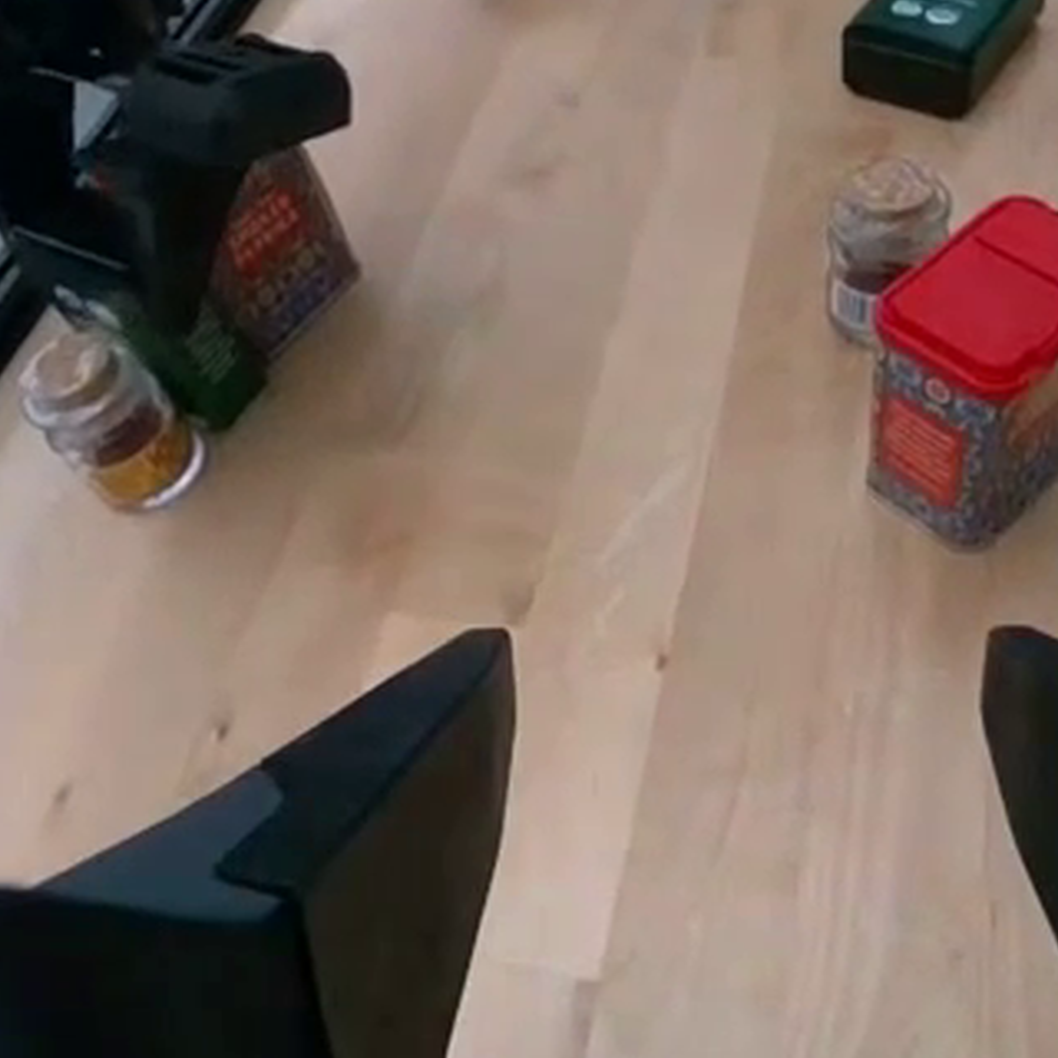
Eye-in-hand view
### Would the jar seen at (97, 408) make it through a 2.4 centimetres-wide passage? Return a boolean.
False

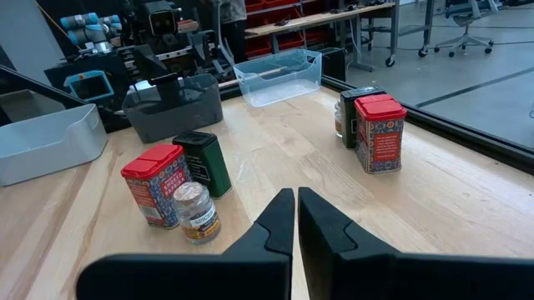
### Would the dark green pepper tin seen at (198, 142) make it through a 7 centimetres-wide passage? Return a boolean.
True

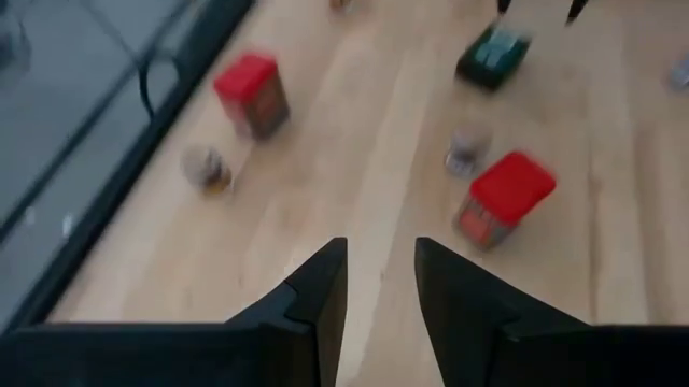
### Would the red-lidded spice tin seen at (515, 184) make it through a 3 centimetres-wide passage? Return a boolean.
False

